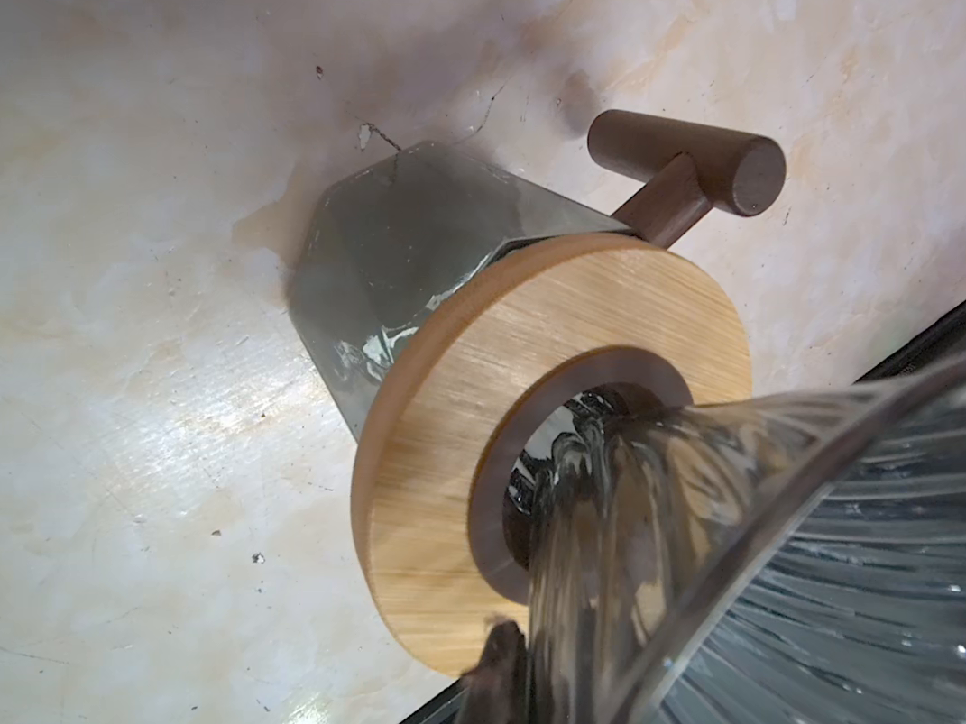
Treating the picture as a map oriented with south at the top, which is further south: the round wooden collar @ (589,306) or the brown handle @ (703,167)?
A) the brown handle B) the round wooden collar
A) the brown handle

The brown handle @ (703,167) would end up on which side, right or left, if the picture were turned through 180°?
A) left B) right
A) left

